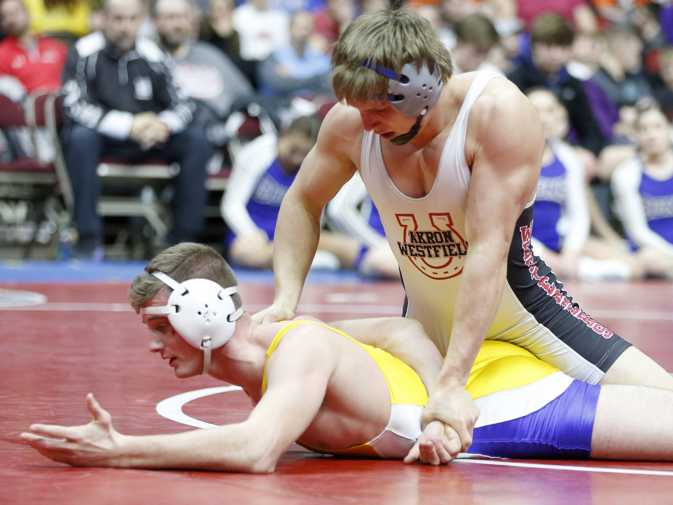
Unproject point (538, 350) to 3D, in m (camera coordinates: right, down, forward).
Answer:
(0.61, 0.29, 5.80)

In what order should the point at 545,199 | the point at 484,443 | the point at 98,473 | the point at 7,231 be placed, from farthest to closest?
1. the point at 7,231
2. the point at 545,199
3. the point at 484,443
4. the point at 98,473

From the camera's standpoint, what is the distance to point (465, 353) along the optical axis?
494 cm

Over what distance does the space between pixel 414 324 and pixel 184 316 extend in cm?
124

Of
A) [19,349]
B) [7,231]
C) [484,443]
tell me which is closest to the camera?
[484,443]

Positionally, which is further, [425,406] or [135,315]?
[135,315]

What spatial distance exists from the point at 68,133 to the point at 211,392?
31.1 feet

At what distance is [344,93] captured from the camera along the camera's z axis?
483 centimetres

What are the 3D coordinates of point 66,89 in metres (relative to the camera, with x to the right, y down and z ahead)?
(-2.26, -1.36, 16.05)

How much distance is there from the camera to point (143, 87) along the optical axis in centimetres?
1663

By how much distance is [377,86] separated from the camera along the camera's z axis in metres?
4.78

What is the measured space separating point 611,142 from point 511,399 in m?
14.4

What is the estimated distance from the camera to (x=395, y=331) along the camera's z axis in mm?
5613

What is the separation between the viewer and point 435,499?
13.4 feet

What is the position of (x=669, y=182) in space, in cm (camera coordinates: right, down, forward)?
(299, -63, 1721)

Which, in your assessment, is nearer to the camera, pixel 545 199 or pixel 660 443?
pixel 660 443

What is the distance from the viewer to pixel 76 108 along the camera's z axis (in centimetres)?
1602

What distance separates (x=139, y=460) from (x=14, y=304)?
7129 mm

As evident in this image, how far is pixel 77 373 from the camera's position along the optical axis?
729cm

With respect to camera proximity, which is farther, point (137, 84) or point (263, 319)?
point (137, 84)

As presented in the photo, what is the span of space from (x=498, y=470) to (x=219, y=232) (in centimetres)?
1436

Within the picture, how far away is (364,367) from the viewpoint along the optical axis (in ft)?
16.2

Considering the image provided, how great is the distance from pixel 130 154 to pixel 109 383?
32.4 ft
